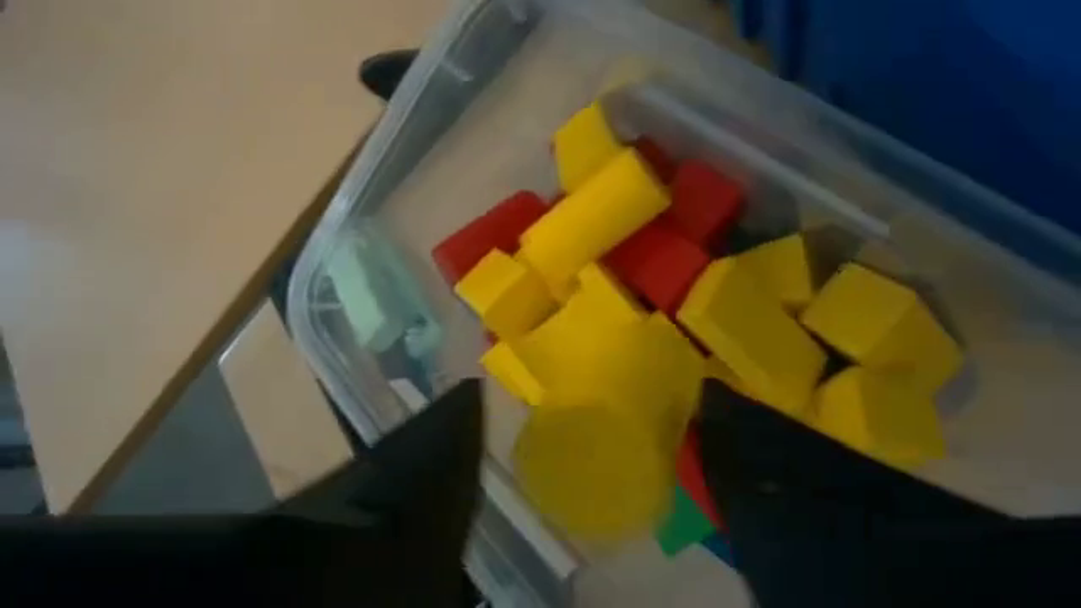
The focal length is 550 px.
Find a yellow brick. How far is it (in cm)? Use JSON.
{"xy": [500, 287], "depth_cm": 24.3}
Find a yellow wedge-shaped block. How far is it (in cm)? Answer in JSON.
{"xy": [875, 414], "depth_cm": 19.0}
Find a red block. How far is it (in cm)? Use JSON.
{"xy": [494, 230], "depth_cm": 28.0}
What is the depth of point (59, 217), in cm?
67.1
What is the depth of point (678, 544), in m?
0.25
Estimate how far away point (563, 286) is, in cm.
23.9
